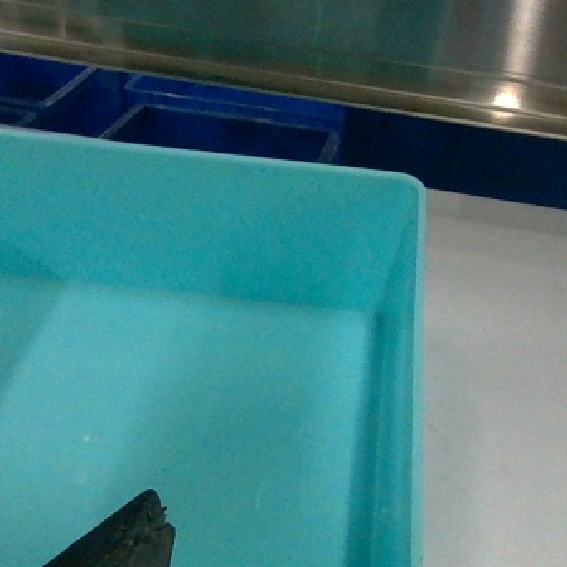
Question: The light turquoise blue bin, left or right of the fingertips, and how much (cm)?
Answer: left by 19.0 centimeters

